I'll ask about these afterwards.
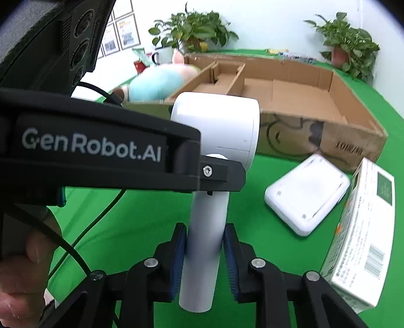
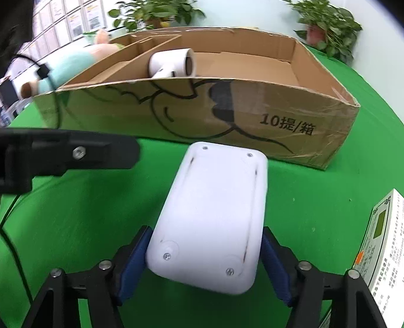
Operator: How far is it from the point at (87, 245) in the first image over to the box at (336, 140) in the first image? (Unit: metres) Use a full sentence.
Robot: A straight line from the point at (87, 245) in the first image to the box at (336, 140) in the first image would be 0.324m long.
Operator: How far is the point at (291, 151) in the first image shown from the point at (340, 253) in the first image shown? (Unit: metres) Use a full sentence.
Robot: The real-world distance between the point at (291, 151) in the first image shown and the point at (340, 253) in the first image shown is approximately 0.142m.
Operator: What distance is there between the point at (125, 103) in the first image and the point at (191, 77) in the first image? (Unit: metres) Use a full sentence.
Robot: From the point at (125, 103) in the first image to the point at (191, 77) in the first image it is 0.135m.
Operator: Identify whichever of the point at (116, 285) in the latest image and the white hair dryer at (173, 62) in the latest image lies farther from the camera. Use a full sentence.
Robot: For the point at (116, 285) in the latest image versus the white hair dryer at (173, 62) in the latest image, the deeper object is the white hair dryer at (173, 62) in the latest image.
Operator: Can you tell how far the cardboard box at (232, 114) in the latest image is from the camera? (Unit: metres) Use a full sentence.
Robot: From where the picture was taken, the cardboard box at (232, 114) in the latest image is about 0.134m away.
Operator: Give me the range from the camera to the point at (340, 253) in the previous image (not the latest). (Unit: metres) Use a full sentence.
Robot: The point at (340, 253) in the previous image (not the latest) has a depth from the camera of 0.100m.
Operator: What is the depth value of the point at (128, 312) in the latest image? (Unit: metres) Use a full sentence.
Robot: Judging by eye, the point at (128, 312) in the latest image is 0.081m from the camera.
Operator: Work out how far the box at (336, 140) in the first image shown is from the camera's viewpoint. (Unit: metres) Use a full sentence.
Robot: The depth of the box at (336, 140) in the first image shown is 0.174m.
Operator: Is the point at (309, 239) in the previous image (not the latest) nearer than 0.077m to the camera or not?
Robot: nope
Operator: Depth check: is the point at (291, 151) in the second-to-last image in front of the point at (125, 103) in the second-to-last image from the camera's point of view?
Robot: yep
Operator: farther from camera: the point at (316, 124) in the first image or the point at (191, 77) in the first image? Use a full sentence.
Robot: Of the point at (316, 124) in the first image and the point at (191, 77) in the first image, the one with the larger depth is the point at (191, 77) in the first image.
